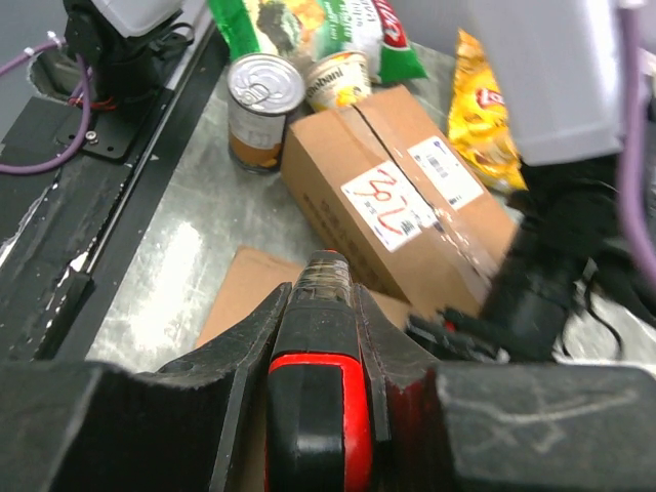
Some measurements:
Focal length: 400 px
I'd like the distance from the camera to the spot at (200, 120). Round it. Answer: Approx. 48 cm.
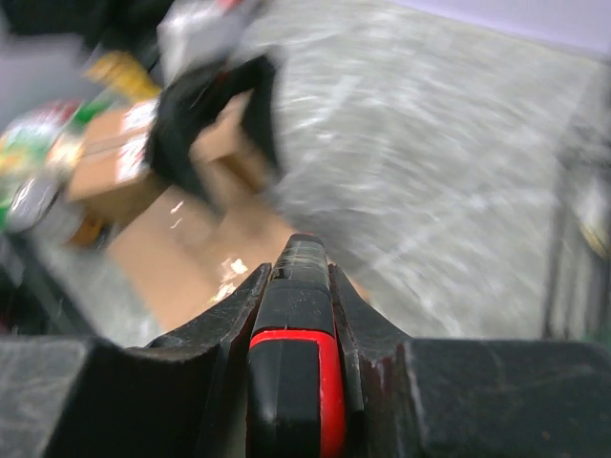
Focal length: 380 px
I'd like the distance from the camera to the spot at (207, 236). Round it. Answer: Approx. 41 cm.
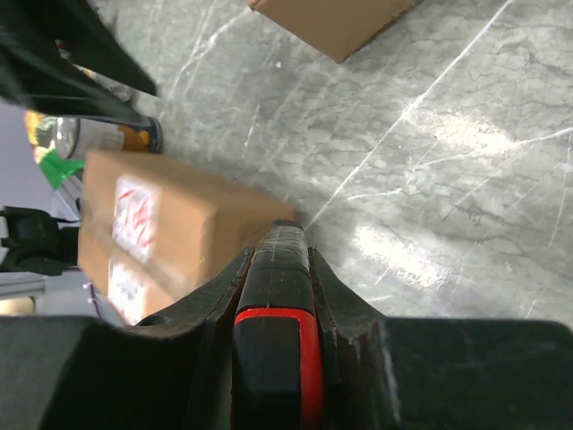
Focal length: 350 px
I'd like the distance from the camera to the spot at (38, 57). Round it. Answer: Approx. 22 cm.
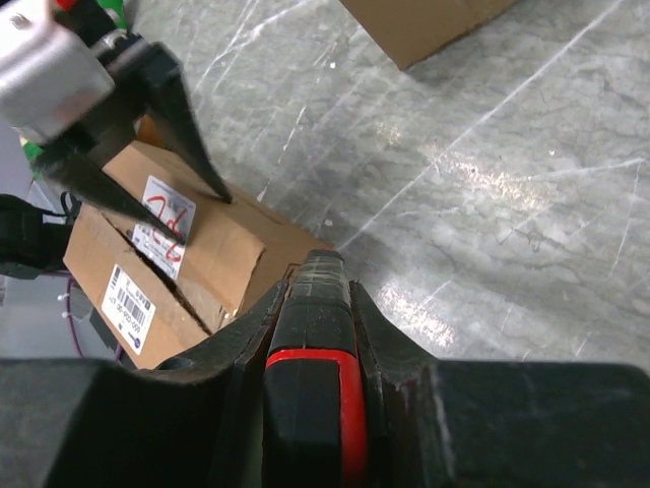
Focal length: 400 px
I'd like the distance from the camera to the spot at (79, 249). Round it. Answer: Approx. 39 cm.
